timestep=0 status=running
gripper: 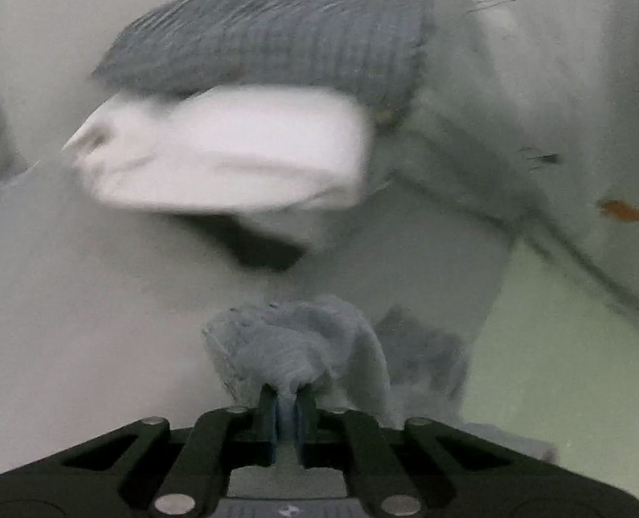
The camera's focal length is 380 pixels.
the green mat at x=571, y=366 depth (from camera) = 33.8 cm
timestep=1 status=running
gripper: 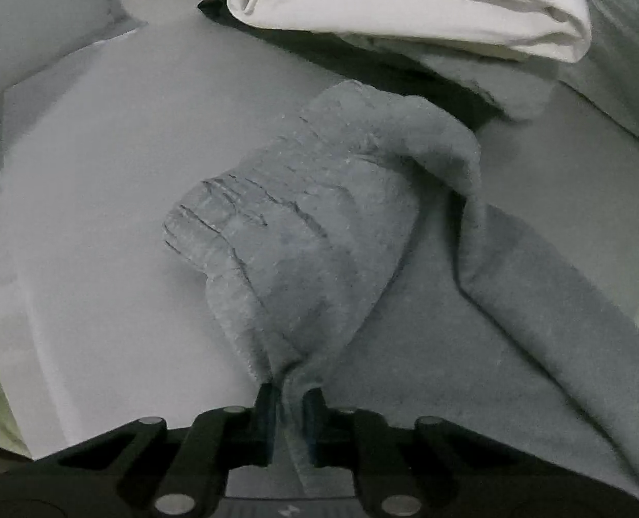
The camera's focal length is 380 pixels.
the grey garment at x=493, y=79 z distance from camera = 23.9 cm
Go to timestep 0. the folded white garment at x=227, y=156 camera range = 24.2 cm
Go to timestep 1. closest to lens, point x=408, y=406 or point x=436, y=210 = point x=408, y=406
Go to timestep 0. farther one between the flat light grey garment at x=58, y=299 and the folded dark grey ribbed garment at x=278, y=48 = the flat light grey garment
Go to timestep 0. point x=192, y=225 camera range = 38.3 cm
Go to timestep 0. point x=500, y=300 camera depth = 38.3 cm
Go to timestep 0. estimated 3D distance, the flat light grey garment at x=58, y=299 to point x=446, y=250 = 41.0 cm
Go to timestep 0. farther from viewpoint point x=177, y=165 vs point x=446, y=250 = point x=446, y=250
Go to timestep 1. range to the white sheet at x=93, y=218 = 22.3 cm
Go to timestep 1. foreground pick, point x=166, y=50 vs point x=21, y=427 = point x=21, y=427
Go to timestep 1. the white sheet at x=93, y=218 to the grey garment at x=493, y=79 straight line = 29.9 cm
